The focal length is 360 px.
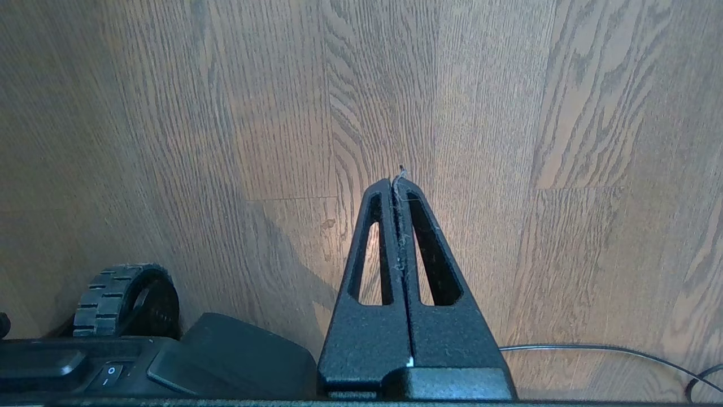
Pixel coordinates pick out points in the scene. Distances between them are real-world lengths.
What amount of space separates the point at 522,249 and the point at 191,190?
46.0cm

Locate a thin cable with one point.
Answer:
(593, 347)

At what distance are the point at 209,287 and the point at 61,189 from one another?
9.27 inches

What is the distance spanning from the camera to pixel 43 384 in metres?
0.332

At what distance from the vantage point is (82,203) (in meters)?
0.498

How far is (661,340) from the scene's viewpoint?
1.888 feet

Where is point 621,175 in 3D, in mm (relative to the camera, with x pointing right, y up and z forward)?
(332, 40, 461)

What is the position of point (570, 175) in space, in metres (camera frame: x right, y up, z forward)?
(0.265, 0.040, 0.460)

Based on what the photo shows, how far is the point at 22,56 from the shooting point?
0.420m

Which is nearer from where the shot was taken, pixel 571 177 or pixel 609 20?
pixel 609 20

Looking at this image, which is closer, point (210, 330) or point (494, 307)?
point (210, 330)

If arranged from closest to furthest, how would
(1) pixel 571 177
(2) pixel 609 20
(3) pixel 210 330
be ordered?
(2) pixel 609 20 → (1) pixel 571 177 → (3) pixel 210 330

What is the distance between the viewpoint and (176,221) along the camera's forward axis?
50.6 cm

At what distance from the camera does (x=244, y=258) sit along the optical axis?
1.732ft

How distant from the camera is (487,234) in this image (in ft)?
1.628

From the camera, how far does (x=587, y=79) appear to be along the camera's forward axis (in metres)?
0.416

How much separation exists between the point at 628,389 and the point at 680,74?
0.512 meters

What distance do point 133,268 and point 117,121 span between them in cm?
18.8
